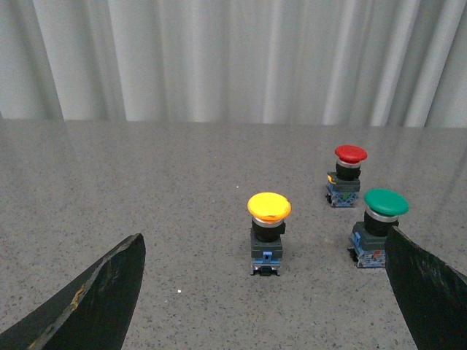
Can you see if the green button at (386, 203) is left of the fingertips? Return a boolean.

False

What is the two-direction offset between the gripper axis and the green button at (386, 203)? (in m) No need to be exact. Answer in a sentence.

It's 0.13 metres to the right and 0.08 metres down in the gripper's frame.

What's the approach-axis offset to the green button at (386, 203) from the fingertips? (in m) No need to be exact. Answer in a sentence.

Only counting the approach direction, the green button at (386, 203) is forward of the fingertip plane by 0.14 metres.

